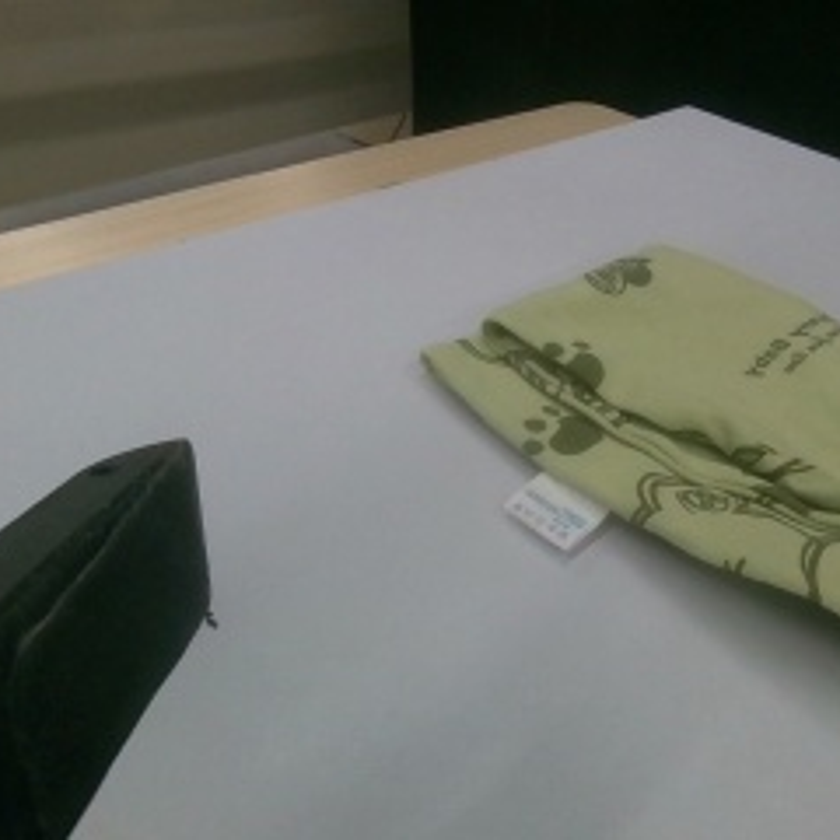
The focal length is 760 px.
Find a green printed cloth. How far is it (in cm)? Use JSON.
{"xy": [694, 393], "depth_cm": 26.2}
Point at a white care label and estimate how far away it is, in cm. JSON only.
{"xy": [547, 505], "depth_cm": 23.4}
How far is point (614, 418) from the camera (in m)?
0.26
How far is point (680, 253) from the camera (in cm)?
32.3
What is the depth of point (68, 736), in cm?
6.5
